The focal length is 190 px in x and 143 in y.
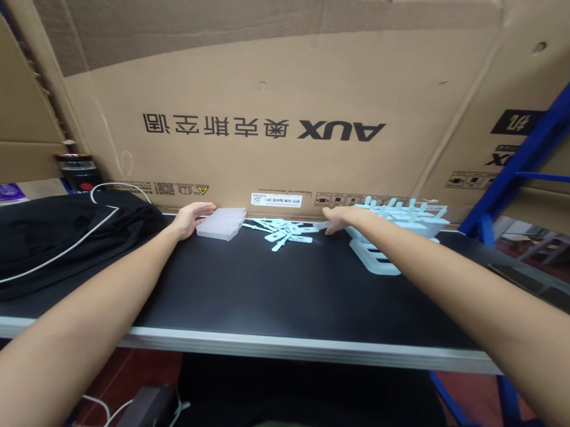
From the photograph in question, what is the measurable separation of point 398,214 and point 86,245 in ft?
2.192

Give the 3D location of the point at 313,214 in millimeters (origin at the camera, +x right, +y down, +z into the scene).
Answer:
(80, 4, 570)

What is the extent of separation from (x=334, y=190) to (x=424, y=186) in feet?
0.763

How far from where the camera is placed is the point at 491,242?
0.585 metres

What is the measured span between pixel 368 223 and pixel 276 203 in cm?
27.5

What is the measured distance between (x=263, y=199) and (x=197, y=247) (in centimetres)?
24.4

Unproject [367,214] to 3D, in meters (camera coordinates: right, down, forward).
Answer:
(0.144, 0.002, 0.354)

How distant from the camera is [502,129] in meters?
0.475

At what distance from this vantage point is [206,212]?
1.658ft

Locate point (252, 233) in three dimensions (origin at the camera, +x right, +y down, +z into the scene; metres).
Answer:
(-0.083, 0.067, 0.471)

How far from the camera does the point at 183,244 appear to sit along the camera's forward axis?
1.273ft

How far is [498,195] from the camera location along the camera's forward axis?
0.557 m

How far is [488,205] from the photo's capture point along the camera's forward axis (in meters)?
0.574

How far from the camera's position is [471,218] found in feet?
1.972

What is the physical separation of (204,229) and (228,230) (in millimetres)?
57

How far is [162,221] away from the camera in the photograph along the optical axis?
1.533 ft

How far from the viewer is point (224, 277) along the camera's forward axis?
1.027 feet
